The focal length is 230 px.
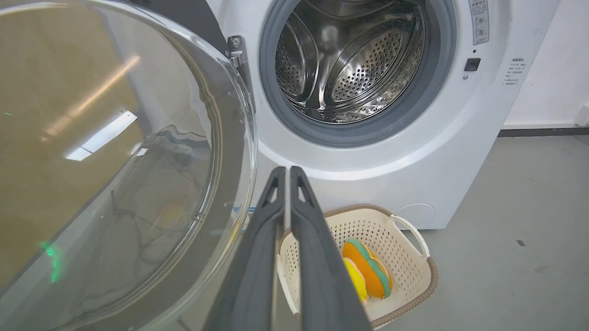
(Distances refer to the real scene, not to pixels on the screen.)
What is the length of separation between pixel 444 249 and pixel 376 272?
0.272 meters

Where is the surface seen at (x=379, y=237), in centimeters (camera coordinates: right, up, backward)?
(22.3, -20.0, -57.2)

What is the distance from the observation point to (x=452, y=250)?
61.4 centimetres

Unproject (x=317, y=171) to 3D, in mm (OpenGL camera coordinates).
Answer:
(58, -27, -534)

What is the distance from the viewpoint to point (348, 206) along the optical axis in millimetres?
581

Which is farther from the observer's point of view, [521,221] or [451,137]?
[521,221]

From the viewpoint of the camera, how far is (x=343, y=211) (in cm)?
56.3

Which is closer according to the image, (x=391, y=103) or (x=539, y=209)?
(x=391, y=103)

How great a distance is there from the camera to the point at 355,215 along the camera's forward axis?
1.881 ft

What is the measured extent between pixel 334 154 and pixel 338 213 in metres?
0.157

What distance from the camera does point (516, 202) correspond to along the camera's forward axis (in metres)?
0.726

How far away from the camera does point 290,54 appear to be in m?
0.737

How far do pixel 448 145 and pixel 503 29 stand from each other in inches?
8.69

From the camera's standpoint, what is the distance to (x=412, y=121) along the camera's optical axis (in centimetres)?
45.3

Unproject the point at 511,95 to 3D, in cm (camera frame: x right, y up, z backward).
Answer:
(40.3, 11.9, -39.2)

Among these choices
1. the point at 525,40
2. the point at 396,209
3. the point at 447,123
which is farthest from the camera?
the point at 396,209

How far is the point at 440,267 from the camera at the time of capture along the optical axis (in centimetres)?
57.9

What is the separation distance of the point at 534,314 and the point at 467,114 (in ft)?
1.612

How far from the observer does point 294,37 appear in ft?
2.315

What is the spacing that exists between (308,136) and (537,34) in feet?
1.375

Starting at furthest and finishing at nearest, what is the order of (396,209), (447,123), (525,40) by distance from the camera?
(396,209), (447,123), (525,40)

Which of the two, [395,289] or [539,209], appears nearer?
[395,289]

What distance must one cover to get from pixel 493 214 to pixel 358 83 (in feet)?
1.993
